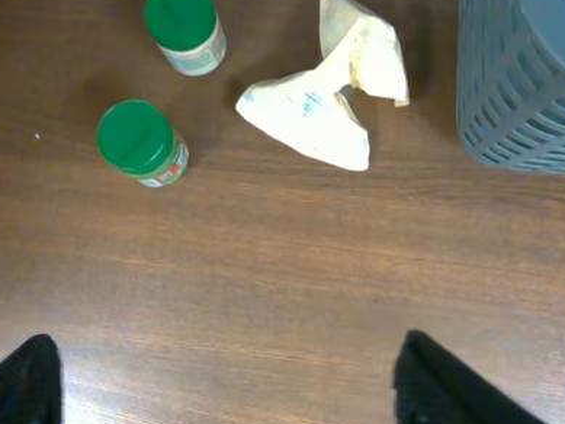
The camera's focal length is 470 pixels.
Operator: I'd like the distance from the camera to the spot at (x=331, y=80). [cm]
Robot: 43.2
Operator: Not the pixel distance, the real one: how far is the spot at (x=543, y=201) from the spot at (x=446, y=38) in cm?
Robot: 19.0
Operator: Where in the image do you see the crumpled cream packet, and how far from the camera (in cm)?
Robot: (x=321, y=92), 43.2 cm
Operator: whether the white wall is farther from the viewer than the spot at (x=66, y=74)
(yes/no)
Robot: not in this picture
